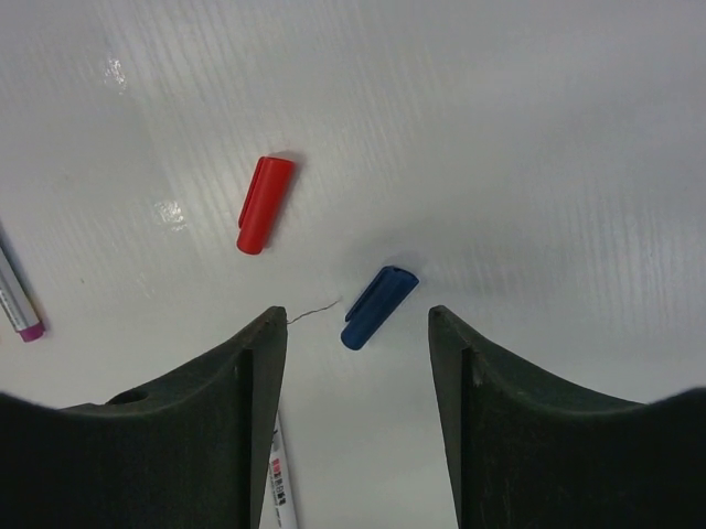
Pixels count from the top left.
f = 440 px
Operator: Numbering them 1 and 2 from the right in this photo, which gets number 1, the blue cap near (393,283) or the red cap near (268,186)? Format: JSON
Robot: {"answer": "the blue cap"}
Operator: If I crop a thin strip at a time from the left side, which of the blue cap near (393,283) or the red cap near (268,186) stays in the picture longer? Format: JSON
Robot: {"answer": "the blue cap"}
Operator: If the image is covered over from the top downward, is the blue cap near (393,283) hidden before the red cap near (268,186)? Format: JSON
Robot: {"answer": "no"}
